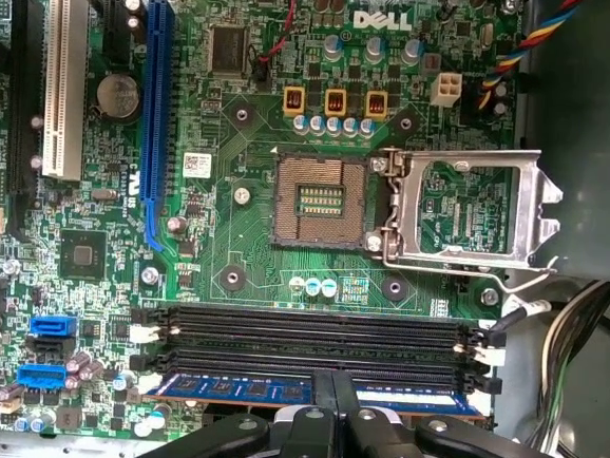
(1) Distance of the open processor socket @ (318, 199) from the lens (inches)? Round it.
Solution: The open processor socket @ (318, 199) sits about 8 inches away.
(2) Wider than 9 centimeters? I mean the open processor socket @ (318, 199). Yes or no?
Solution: No
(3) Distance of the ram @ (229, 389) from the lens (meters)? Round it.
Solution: Approximately 0.18 meters.
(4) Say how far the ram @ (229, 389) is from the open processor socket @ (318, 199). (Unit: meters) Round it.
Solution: 0.09 meters
